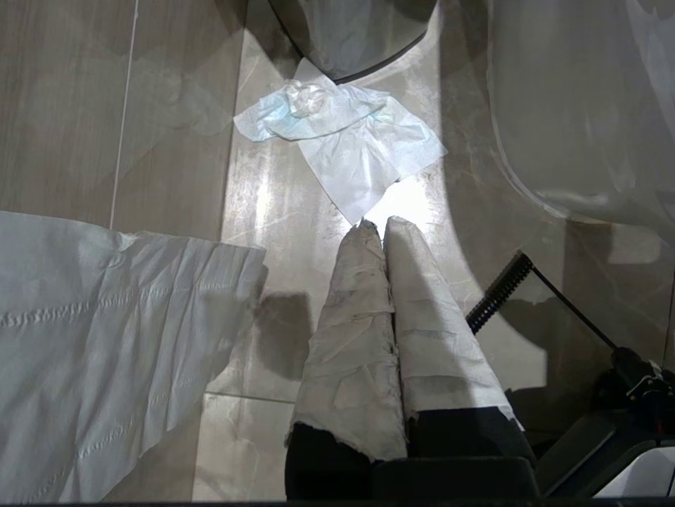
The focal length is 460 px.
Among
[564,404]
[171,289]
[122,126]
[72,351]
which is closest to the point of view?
[72,351]

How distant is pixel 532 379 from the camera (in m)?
0.620

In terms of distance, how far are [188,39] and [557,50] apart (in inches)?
14.62

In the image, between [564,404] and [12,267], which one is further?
[564,404]

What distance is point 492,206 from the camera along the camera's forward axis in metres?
0.631

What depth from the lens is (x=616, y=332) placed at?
2.048ft

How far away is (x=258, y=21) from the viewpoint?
25.37 inches

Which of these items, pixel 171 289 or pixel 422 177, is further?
pixel 422 177

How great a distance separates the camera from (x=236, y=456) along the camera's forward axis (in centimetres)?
62.6

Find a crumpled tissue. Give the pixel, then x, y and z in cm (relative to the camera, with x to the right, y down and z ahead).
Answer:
[344,144], at (0.9, -14.9, 62.2)

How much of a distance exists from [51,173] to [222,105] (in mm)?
331

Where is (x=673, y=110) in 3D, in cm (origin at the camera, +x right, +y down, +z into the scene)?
(18.6, -7.9, 24.8)

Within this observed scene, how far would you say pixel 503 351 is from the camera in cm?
62.3

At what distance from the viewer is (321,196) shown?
62.4cm

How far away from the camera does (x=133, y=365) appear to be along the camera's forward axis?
184 mm

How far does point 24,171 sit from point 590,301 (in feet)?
2.160

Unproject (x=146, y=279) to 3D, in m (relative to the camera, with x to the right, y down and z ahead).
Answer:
(-0.076, 0.010, 0.180)

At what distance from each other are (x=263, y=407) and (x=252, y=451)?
0.062 m
